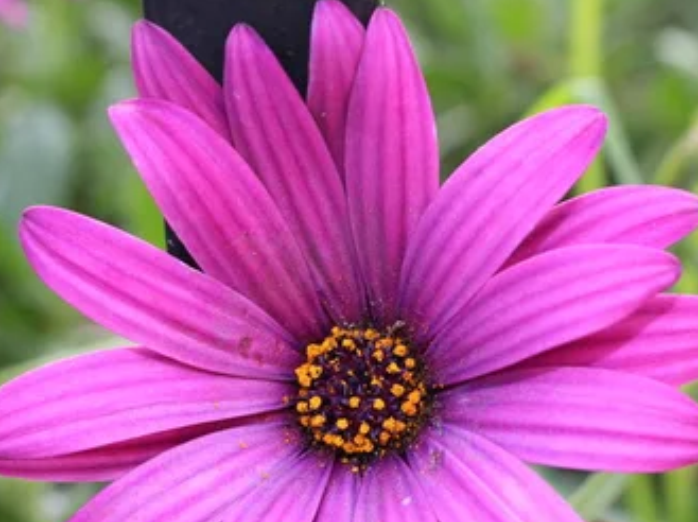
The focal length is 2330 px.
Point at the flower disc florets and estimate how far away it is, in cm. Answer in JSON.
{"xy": [361, 391], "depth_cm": 19.5}
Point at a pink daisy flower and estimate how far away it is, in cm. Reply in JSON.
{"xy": [357, 395], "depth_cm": 19.5}
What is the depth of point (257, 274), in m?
0.194
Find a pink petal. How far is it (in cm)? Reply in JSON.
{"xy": [105, 404], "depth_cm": 18.6}
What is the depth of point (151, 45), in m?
0.186
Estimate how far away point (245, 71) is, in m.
0.187
